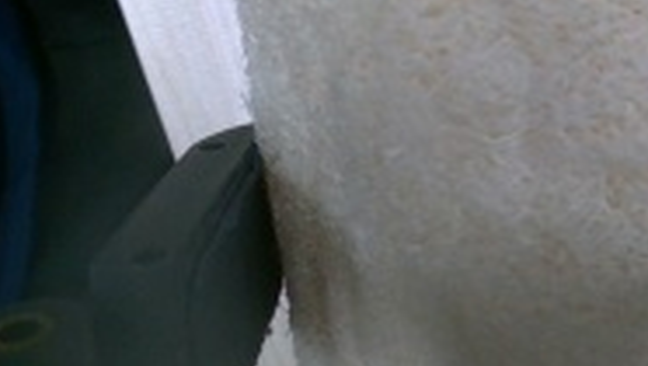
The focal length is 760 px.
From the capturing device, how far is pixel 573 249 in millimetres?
69

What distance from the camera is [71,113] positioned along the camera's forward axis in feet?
1.047

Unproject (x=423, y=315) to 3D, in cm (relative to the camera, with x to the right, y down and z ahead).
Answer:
(1.0, 1.3, 7.7)

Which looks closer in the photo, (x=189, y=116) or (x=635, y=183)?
(x=635, y=183)

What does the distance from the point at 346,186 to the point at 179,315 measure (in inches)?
0.76

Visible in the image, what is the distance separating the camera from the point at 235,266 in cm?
8.2

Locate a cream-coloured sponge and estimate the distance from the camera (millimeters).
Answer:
(513, 92), 65 millimeters

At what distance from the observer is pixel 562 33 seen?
0.061 meters

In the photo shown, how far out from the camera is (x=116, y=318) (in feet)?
0.235

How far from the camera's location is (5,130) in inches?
12.26

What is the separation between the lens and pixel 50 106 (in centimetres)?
31.5

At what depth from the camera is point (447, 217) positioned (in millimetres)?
71

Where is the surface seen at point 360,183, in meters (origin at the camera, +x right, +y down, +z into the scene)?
(0.004, 0.000, 0.074)

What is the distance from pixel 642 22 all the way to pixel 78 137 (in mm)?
287

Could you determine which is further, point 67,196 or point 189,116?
point 67,196

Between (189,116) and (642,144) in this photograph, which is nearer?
(642,144)

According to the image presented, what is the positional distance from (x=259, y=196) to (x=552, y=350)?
1.43 inches
